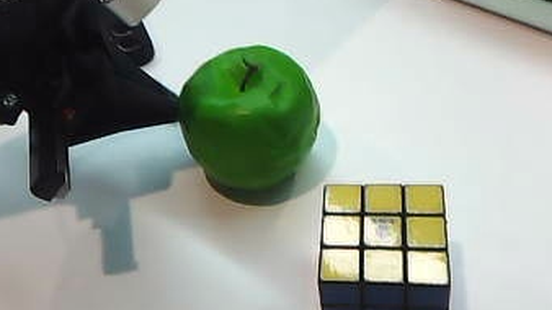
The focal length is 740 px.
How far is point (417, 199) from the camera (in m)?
0.345
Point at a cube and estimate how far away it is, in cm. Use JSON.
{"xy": [384, 270], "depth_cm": 32.2}
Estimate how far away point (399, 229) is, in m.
0.336
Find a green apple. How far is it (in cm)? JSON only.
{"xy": [250, 113], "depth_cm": 39.0}
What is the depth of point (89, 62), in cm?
38.6
